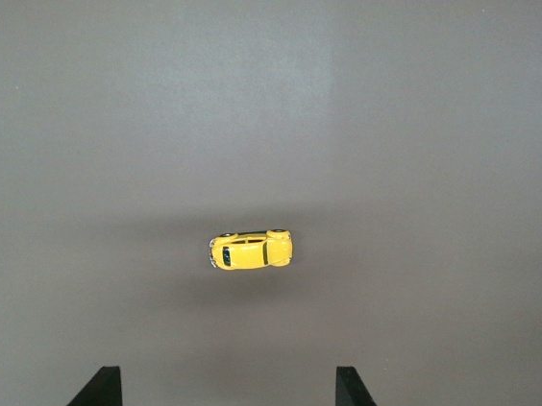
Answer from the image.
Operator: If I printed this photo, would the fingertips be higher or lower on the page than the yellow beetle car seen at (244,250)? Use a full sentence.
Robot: The fingertips are lower in the photo.
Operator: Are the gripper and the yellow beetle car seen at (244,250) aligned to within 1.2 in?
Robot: yes
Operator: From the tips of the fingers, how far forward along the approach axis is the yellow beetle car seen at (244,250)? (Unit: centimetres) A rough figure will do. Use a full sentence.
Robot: The approach-axis offset between the TCP and the yellow beetle car seen at (244,250) is 31 cm.
